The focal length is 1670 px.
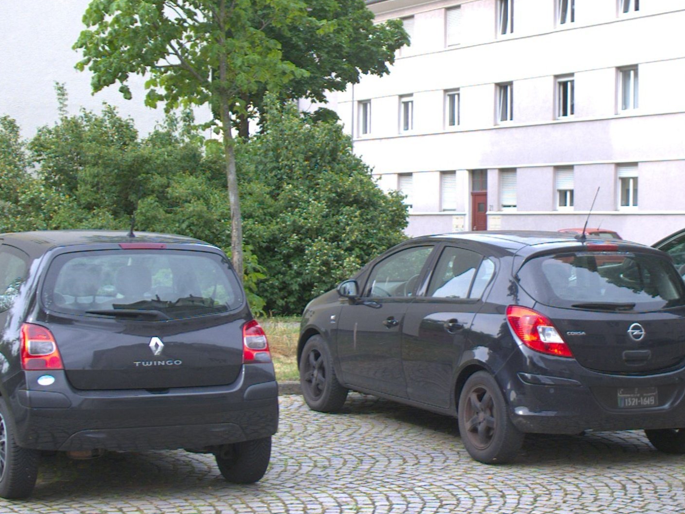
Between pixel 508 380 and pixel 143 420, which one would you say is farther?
pixel 508 380

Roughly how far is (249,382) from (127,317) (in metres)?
0.82

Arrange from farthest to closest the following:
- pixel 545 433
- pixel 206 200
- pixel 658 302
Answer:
pixel 206 200 > pixel 658 302 > pixel 545 433

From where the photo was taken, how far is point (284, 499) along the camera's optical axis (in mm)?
9570

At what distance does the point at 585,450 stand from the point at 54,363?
4.29m

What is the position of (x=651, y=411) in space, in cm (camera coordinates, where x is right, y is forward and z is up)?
(194, 1055, -96)

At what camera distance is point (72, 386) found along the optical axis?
9.03 metres

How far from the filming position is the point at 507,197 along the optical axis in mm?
59124

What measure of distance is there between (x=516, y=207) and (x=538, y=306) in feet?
159

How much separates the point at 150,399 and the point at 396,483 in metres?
1.90

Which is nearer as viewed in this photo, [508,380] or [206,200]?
[508,380]

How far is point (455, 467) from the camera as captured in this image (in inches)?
428

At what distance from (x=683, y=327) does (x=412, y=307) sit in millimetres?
2001

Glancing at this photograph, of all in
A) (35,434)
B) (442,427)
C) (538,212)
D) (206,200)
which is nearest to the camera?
(35,434)

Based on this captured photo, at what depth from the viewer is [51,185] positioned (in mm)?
22862

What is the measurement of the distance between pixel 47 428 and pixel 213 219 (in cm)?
1375

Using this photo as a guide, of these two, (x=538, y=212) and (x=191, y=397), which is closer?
(x=191, y=397)

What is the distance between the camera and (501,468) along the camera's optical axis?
10.8 metres

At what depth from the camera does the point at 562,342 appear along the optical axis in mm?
10469

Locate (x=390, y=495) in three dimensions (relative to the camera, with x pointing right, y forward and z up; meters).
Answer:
(0.28, 9.83, -1.39)

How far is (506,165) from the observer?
59173mm

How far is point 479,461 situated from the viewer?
11074 mm

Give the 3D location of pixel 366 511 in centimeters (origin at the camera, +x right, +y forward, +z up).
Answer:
(13, 936, -141)
